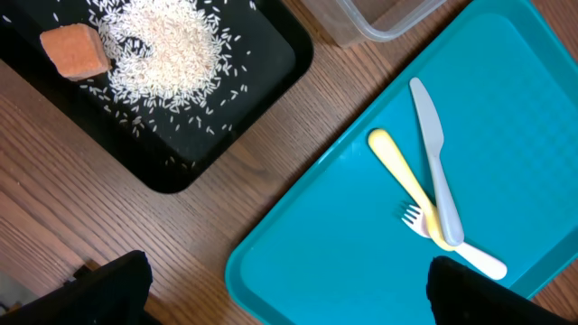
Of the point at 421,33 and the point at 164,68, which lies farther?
the point at 421,33

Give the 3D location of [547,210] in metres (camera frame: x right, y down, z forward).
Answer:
(0.298, 0.054, 0.335)

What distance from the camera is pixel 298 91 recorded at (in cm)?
28.4

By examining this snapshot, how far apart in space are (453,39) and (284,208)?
0.779 ft

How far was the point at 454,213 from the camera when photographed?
314 mm

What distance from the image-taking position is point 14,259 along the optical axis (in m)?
0.29

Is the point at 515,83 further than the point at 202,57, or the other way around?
the point at 515,83

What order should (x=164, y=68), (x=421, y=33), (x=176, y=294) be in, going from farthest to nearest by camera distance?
(x=176, y=294)
(x=421, y=33)
(x=164, y=68)

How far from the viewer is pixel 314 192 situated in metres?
0.30

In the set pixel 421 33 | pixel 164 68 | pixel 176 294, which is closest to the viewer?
pixel 164 68

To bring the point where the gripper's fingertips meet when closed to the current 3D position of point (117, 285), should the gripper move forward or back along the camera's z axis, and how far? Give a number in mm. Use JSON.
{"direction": "back", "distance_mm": 17}

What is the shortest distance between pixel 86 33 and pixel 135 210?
0.534 ft

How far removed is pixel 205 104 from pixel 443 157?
0.820 ft

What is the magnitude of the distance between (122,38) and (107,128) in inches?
3.20

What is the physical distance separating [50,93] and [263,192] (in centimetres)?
20.5

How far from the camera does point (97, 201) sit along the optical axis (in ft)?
0.94

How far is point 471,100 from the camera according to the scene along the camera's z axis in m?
0.30

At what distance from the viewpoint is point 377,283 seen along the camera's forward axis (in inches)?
13.13

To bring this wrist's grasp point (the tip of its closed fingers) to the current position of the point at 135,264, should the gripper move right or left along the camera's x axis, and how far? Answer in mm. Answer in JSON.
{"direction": "left", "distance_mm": 45}

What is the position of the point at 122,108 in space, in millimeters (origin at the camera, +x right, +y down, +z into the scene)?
(-154, -51, 268)

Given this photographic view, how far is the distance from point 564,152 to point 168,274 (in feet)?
1.48

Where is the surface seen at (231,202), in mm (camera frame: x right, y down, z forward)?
(-60, 40, 300)

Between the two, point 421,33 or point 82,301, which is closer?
point 82,301

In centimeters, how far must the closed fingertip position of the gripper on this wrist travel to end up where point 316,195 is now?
21.1

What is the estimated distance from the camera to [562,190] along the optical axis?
1.087ft

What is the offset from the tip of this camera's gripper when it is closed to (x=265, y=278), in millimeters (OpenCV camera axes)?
(-26, 91, 223)

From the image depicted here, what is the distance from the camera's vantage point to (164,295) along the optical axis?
31.3cm
